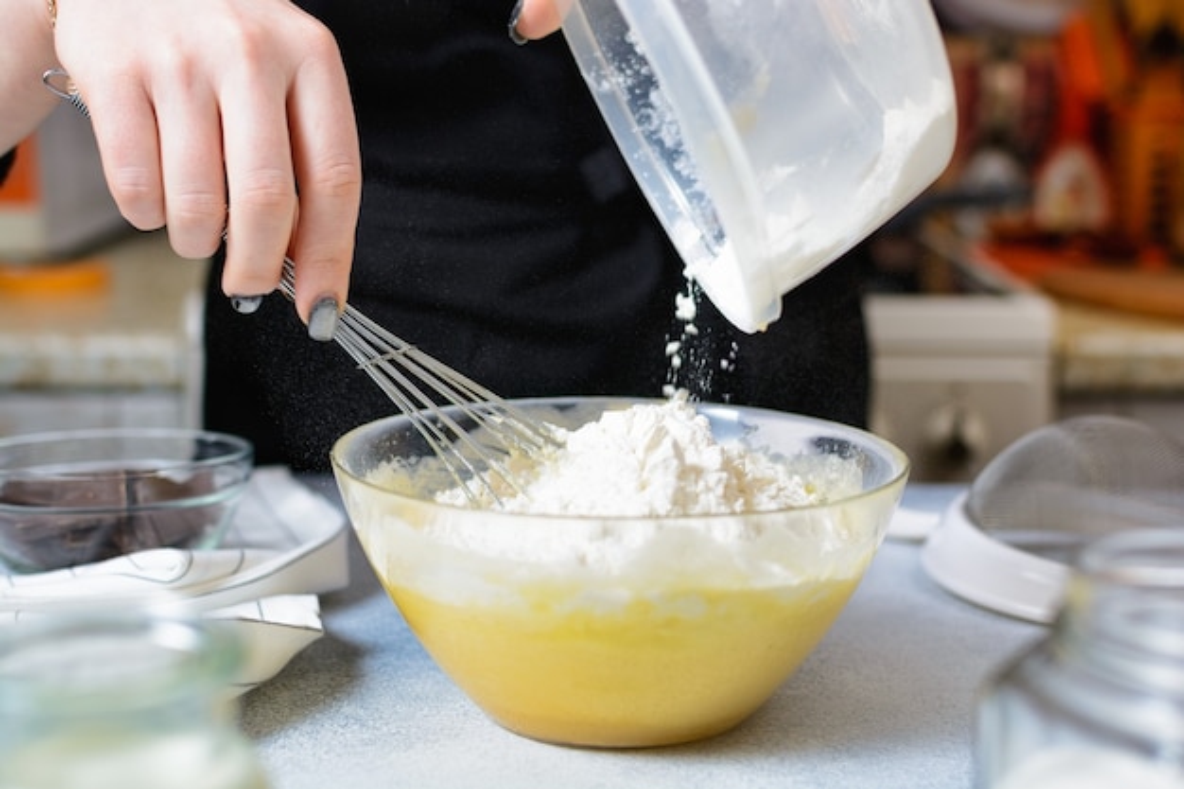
- farther target (the glass mixing bowl at pixel [621, 585], pixel [297, 579]): pixel [297, 579]
- less depth (pixel [244, 252] vs pixel [623, 337]): pixel [244, 252]
- range the glass mixing bowl at pixel [621, 585] to pixel [69, 27]: 32.4cm
- pixel [69, 27] camera range: 90.0cm
- d(pixel [244, 252], pixel [623, 337]): 36.8cm
